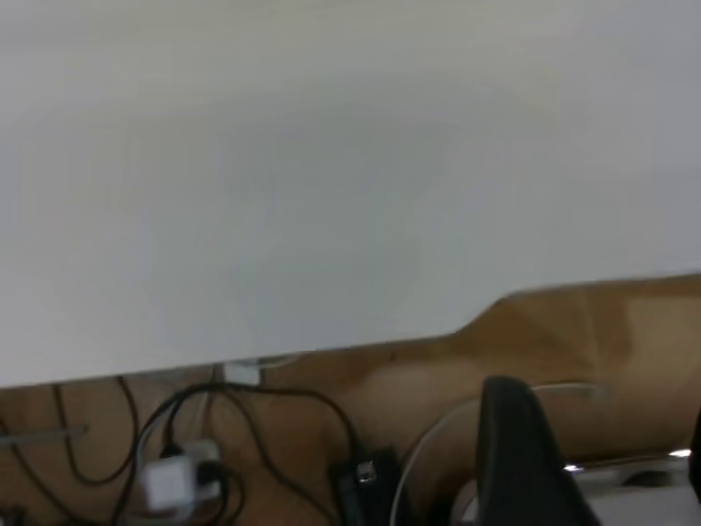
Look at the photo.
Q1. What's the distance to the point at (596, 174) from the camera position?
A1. Relative to the camera, the point at (596, 174) sits at a depth of 18.9 inches.

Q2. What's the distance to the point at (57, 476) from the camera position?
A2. Relative to the camera, the point at (57, 476) sits at a depth of 49.8 inches.

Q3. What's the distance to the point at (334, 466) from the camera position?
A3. Relative to the camera, the point at (334, 466) sits at a depth of 49.9 inches.

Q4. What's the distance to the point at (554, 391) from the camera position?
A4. Relative to the camera, the point at (554, 391) sits at a depth of 51.1 inches.

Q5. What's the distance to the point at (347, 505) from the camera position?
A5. Relative to the camera, the point at (347, 505) sits at a depth of 49.0 inches.

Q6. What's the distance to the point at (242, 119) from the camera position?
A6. Relative to the camera, the point at (242, 119) sits at a depth of 19.3 inches.

